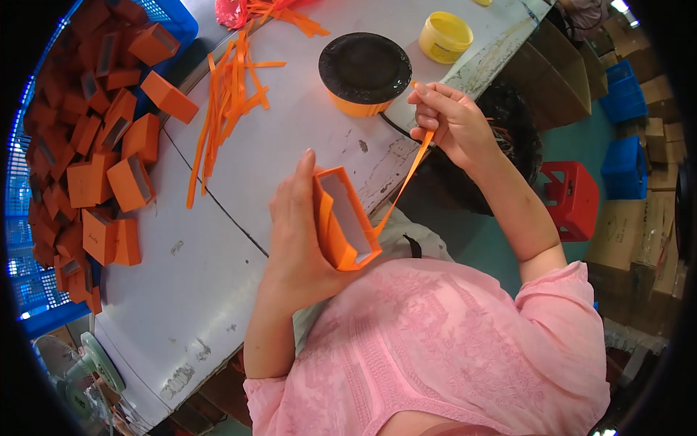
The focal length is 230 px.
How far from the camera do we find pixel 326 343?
0.250 m

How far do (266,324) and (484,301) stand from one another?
0.245m

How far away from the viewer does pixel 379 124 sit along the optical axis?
0.306 meters

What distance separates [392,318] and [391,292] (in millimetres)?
60

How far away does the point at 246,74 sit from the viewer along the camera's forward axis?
29.3 cm

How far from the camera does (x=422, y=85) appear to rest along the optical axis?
0.722ft

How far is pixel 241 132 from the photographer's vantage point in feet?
0.991

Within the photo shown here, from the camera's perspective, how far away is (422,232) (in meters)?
0.453

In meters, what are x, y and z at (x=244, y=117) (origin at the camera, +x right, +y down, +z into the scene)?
(-0.164, -0.156, 0.301)

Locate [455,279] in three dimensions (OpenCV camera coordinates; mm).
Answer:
(135, 79, 254)

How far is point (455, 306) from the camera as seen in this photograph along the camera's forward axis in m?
0.210

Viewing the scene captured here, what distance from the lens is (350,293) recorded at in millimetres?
322

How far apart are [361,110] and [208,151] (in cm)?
24.8

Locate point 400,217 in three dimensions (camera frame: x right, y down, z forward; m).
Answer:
(0.140, 0.000, 0.598)

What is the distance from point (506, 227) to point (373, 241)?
0.200 m

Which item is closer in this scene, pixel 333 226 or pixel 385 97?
pixel 333 226

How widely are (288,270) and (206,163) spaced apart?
240 millimetres

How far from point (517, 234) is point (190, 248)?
0.503 metres

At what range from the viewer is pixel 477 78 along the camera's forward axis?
1.008 feet
